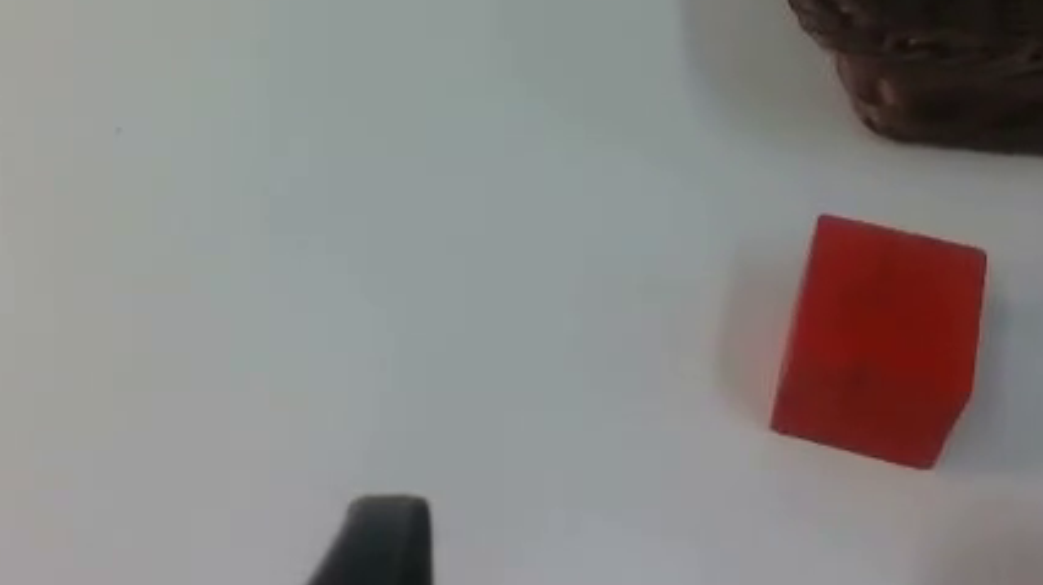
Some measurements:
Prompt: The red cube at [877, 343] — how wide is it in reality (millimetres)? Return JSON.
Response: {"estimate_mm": 50}

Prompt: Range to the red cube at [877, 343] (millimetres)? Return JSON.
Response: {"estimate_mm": 417}

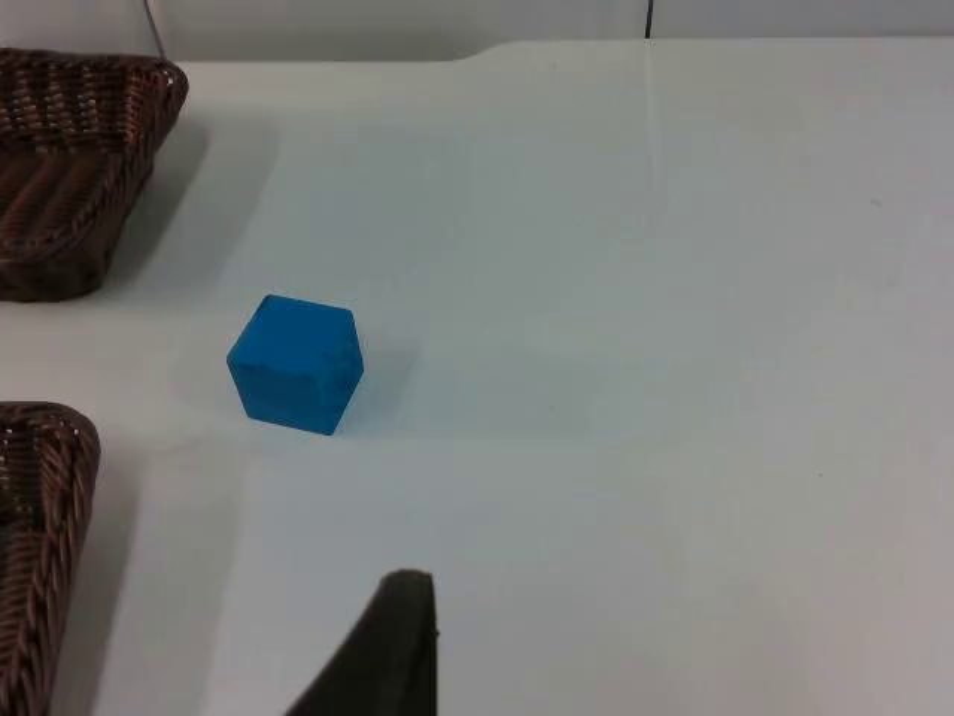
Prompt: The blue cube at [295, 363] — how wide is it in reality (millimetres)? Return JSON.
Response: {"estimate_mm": 73}

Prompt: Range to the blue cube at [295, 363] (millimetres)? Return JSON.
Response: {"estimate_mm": 450}

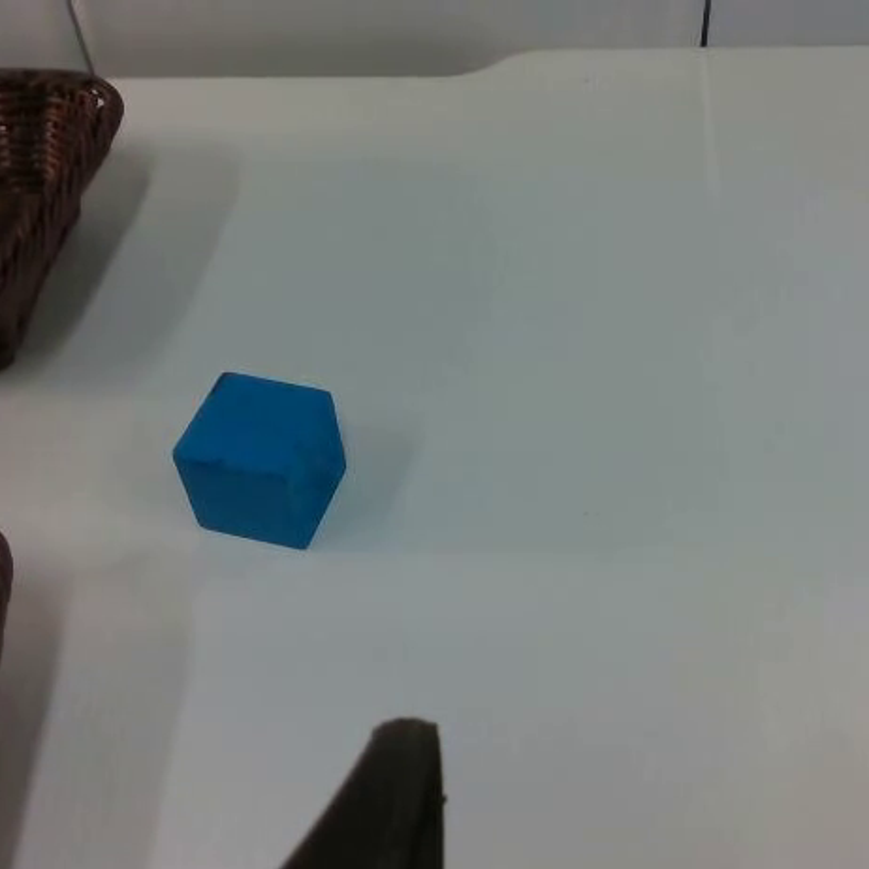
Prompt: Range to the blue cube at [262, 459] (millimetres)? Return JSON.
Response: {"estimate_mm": 449}

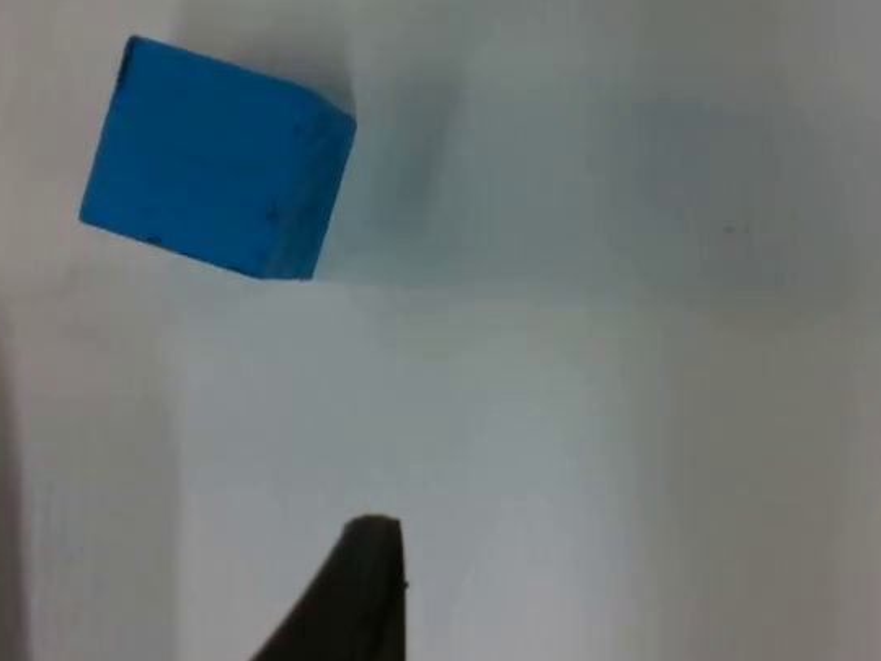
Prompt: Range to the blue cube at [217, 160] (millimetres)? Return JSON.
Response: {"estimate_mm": 240}

